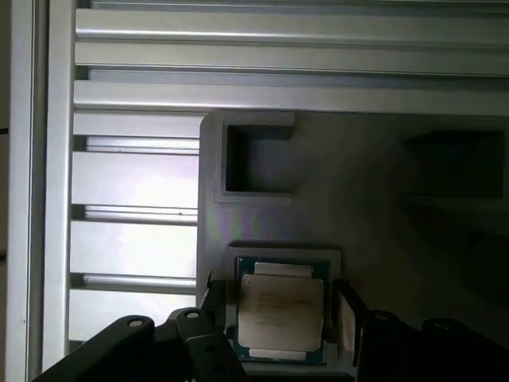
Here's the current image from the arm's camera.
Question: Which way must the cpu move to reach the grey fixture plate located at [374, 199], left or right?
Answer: right

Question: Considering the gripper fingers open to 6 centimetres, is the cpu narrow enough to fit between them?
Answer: yep

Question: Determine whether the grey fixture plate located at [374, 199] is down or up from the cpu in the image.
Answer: up

